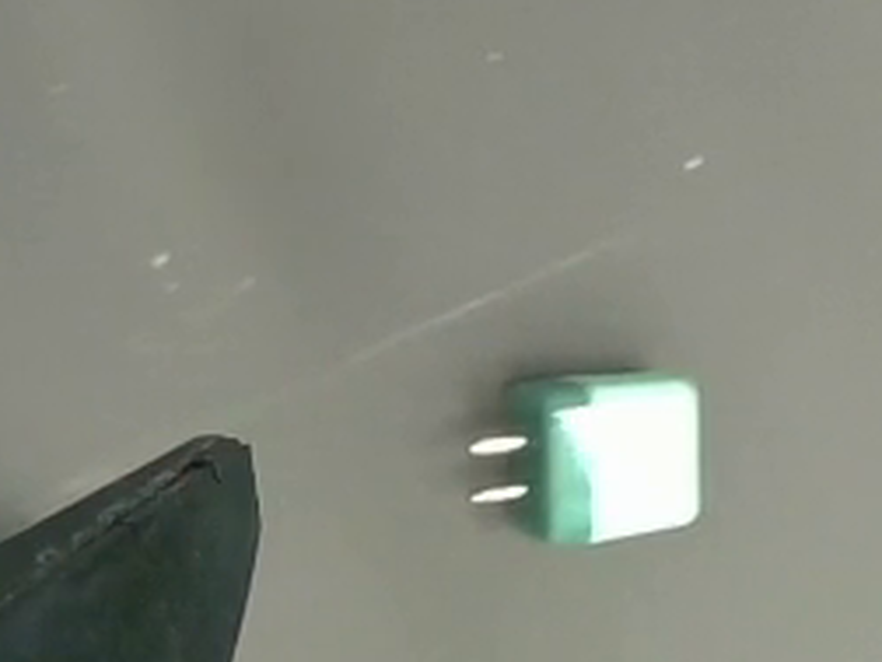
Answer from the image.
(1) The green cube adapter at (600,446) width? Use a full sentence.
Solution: The estimated width of the green cube adapter at (600,446) is 5.1 cm.
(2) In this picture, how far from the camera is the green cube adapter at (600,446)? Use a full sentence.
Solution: The estimated depth of the green cube adapter at (600,446) from the camera is 35.3 cm.
